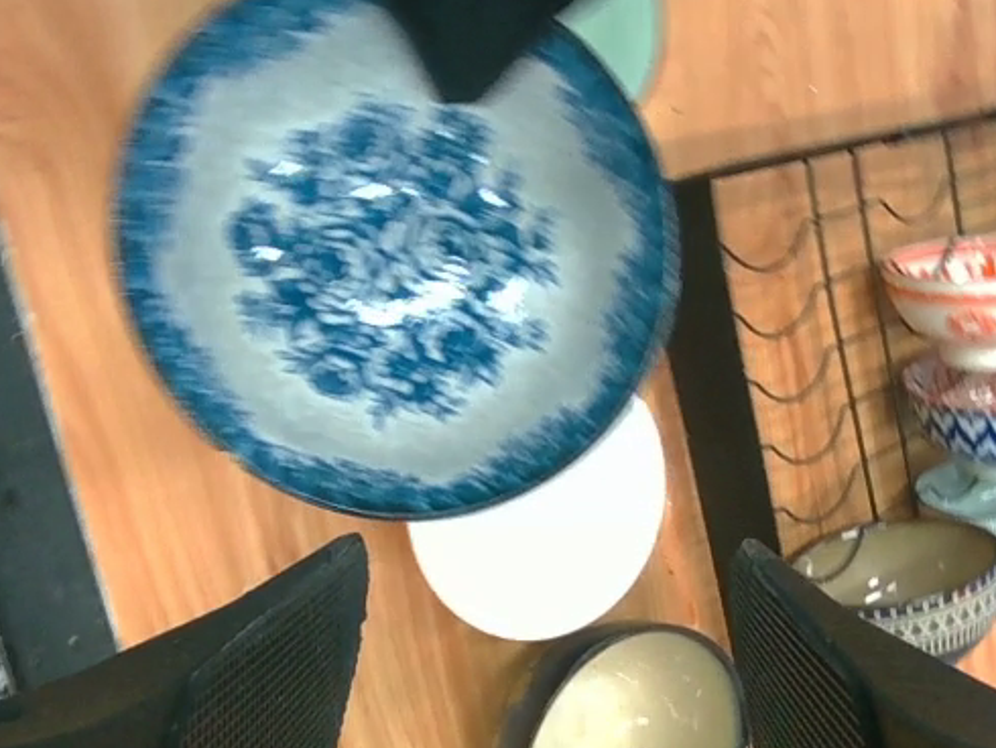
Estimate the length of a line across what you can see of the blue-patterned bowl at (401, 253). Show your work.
Physical size ≈ 12.1 cm
Edge pixels: (122, 180), (667, 328)
Size in pixels = sqrt((667 - 122)^2 + (328 - 180)^2) = 565 px
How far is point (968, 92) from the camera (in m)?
0.580
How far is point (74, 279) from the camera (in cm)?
29.8
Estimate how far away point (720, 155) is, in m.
0.460
